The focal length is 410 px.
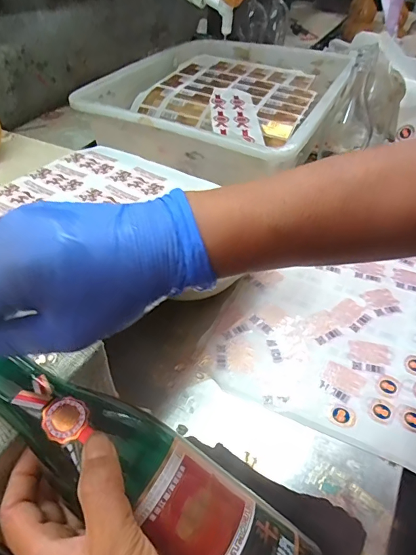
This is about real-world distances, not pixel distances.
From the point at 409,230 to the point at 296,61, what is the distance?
76.5 cm

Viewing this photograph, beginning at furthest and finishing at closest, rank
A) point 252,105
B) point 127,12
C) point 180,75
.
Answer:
point 127,12 > point 180,75 > point 252,105

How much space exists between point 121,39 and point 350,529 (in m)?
1.17

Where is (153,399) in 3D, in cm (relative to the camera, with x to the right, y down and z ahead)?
(-5.8, 13.1, 44.0)

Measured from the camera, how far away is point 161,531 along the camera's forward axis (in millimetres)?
224

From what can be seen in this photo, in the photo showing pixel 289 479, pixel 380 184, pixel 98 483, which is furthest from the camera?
pixel 289 479

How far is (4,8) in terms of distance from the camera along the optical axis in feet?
2.54

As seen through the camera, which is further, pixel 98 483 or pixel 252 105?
pixel 252 105

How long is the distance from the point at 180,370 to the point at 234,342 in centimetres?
7.4

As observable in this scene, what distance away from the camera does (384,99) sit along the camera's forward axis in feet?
2.65

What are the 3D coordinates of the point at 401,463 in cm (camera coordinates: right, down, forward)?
(18.1, 17.4, 38.4)

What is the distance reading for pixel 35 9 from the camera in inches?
32.64

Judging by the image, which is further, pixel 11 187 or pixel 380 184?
pixel 11 187

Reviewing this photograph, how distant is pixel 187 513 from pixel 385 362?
1.058 ft

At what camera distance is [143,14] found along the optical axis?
111.4 centimetres

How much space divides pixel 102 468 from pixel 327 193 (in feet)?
0.61

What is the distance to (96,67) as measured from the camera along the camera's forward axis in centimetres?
101.6

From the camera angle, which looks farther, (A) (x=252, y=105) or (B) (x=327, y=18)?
(B) (x=327, y=18)

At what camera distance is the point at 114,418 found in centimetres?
25.5

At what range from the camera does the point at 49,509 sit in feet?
0.80

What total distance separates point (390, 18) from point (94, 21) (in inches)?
25.89

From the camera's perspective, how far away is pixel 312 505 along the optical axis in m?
0.32

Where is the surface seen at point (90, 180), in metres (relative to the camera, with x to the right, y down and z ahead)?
(-0.144, -0.119, 0.503)
